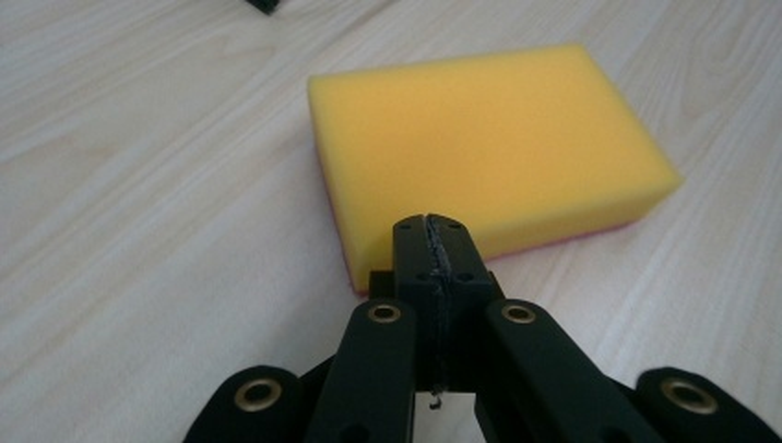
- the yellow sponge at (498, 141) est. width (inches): 3
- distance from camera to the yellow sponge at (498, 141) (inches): 5
